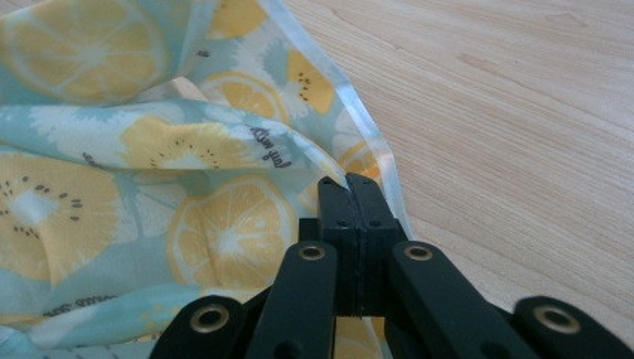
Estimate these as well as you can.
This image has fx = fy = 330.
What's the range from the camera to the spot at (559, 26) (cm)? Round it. In camera coordinates, the spot at (559, 26) has a depth of 19 centimetres.
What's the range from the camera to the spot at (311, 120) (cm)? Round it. In camera coordinates, the spot at (311, 120) has a depth of 14 centimetres.
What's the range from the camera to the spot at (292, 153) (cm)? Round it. In camera coordinates, the spot at (292, 153) has a depth of 12 centimetres.
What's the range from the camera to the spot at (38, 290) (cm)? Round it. In camera coordinates, the spot at (38, 290) has a depth of 10 centimetres.
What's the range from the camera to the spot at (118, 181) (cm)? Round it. In camera coordinates, the spot at (118, 181) has a depth of 13 centimetres.
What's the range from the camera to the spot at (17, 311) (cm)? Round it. In camera coordinates, the spot at (17, 311) has a depth of 10 centimetres.
